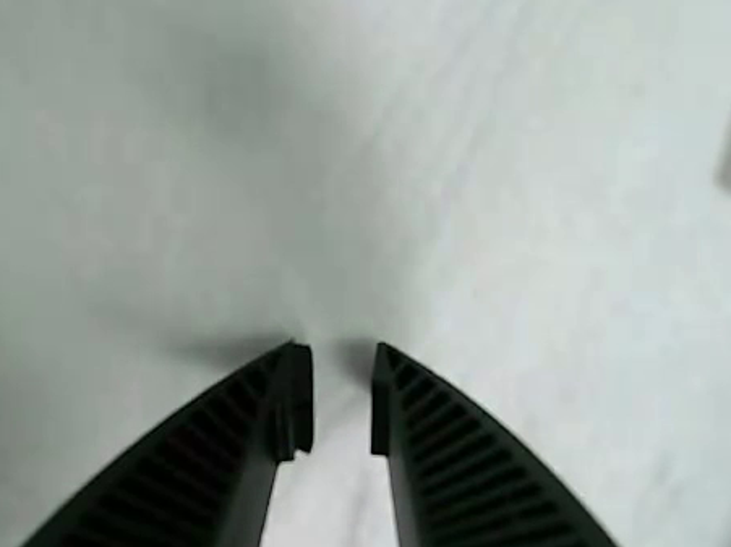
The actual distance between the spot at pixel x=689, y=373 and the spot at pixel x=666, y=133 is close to 2.2 inches.
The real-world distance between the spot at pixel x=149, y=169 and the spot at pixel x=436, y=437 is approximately 2.9 inches.
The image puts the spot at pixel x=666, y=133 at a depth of 5.9 inches.
